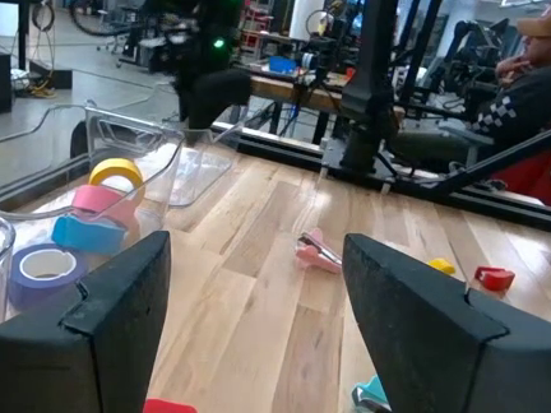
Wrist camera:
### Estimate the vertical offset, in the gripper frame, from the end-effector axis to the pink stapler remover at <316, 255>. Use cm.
17.1 down

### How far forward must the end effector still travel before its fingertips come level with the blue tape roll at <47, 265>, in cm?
19.6

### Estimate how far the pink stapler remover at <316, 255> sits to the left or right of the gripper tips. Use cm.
9.3 to the right

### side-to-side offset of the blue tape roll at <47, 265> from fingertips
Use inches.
6.0 to the left

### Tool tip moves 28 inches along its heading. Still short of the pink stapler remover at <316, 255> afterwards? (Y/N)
N

